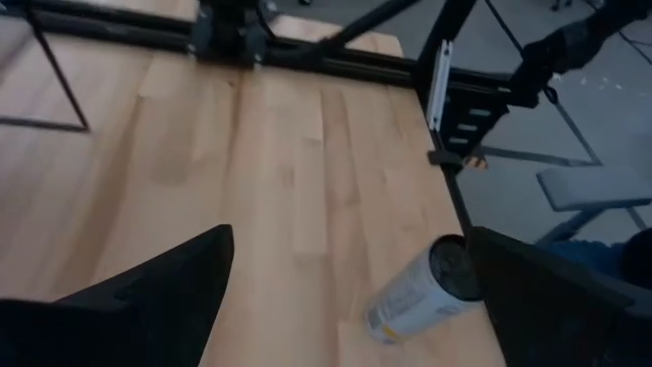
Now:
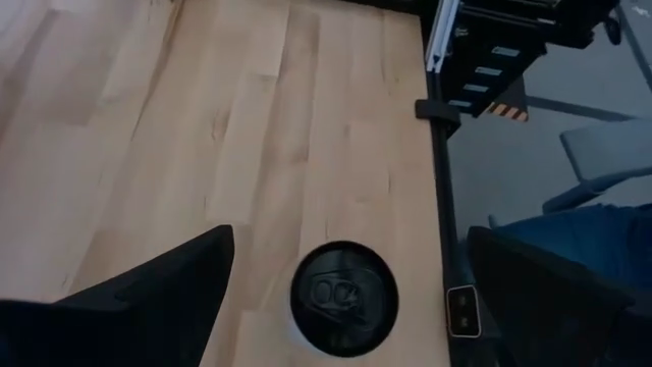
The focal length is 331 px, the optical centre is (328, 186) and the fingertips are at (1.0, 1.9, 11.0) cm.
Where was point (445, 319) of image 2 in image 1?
[490, 319]
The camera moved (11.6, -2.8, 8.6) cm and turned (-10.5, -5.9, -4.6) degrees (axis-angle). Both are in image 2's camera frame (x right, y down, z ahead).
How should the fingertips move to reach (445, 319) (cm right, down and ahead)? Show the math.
Same point in image 1: (490, 319)
Lens distortion: small
Without the rotation = (490, 319) rotated by (10.5, 5.9, 4.6) degrees = (514, 271)
Shift in x = 514 - 445 = 69 px
Pixels from centre = 514 - 328 = 186 px
Depth = (focal length * move right - pixels from centre * move ahead) / shift = (331 * 11.6 - 186 * 8.6) / 69 = (3839.6 - 1599.6) / 69 = 2240 / 69 = 32.5 cm
Right of the camera = (x - centre x) * depth / focal length = (445 - 328) * 32.5 / 331 = 11.5 cm
Down from the camera = (y - centre y) * depth / focal length = (319 - 186) * 32.5 / 331 = 13.1 cm
From the fingertips = (right, down, depth) - fingertips = (11.5, 13.1, 32.5) - (1.0, 1.9, 11.0) = (10.5, 11.2, 21.5) cm
If I closed now, would that point be between the fingertips? no
